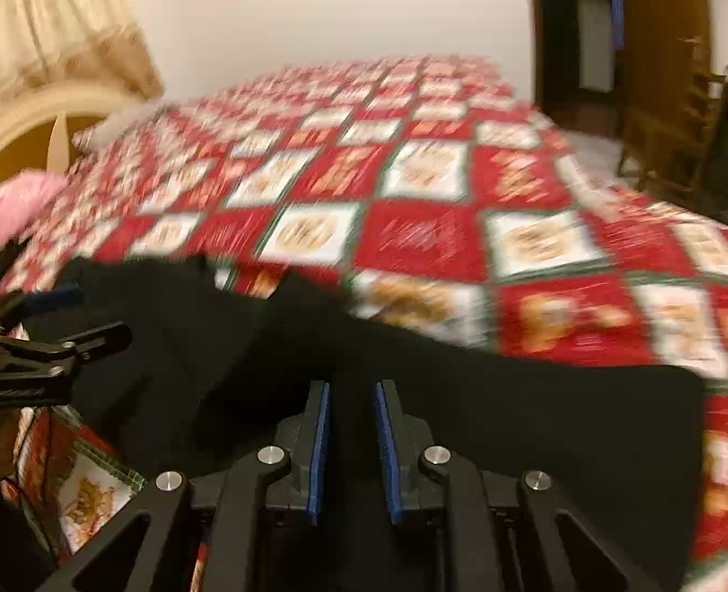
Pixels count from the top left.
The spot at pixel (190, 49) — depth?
152.4cm
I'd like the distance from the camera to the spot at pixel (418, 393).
14.3cm
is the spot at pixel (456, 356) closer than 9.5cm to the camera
no
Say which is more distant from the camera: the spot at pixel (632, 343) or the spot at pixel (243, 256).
the spot at pixel (243, 256)
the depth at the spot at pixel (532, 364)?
14.2cm
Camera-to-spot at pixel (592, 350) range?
14.3cm
